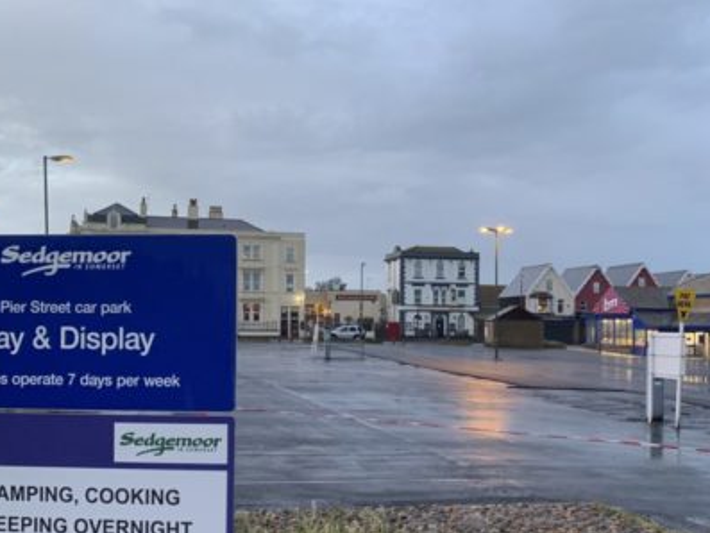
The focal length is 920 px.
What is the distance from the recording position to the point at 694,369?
49.7 meters

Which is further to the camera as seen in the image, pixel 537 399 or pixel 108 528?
pixel 537 399

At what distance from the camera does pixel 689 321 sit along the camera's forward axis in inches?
2787

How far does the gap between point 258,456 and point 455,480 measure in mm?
3919

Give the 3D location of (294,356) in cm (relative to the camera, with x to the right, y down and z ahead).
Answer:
(-386, 588, 6005)

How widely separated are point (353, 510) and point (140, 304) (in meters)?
5.90

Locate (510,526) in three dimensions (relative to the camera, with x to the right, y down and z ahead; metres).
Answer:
(1.51, 2.54, 8.75)

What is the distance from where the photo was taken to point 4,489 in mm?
4618

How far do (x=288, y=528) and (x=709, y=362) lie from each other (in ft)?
192

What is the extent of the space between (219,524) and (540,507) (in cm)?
648

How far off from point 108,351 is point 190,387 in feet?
1.47

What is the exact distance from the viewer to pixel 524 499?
35.7 feet

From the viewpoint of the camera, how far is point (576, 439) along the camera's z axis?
59.7ft

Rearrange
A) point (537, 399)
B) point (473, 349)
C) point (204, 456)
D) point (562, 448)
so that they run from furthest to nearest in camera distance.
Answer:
point (473, 349), point (537, 399), point (562, 448), point (204, 456)

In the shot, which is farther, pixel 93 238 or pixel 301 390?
pixel 301 390

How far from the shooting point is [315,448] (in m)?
16.6

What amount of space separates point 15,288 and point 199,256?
0.94m

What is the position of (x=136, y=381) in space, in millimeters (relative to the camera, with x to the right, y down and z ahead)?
(-1027, 553, 4488)

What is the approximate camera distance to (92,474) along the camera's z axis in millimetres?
4522

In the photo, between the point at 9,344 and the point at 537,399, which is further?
the point at 537,399

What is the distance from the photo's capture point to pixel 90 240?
4.61m

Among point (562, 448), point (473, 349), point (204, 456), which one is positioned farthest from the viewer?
point (473, 349)

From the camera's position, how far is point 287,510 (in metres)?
9.88
